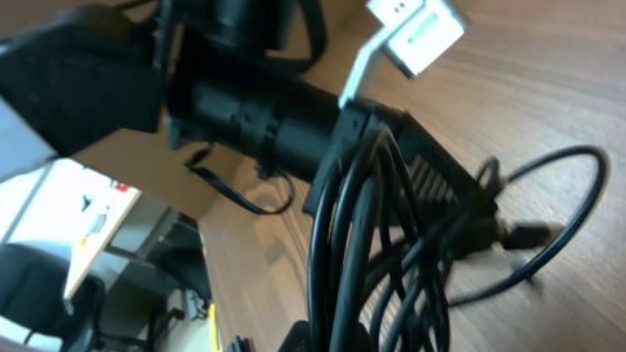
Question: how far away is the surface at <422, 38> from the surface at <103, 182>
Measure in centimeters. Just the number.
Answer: 254.9

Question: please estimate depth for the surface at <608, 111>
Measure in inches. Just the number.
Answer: 13.9

